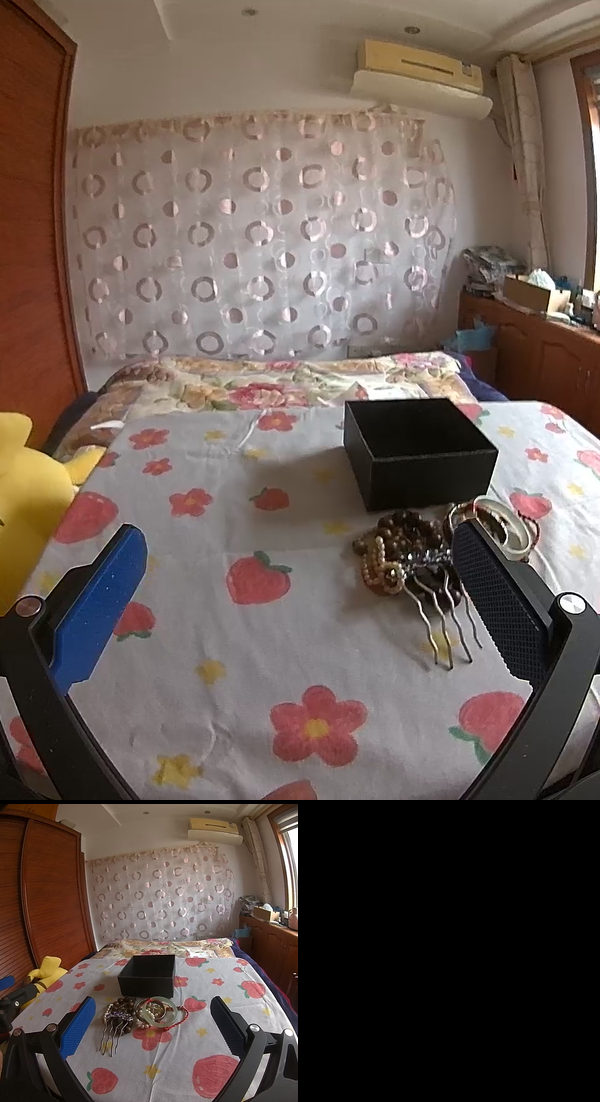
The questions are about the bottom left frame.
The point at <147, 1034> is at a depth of 22.3 cm.
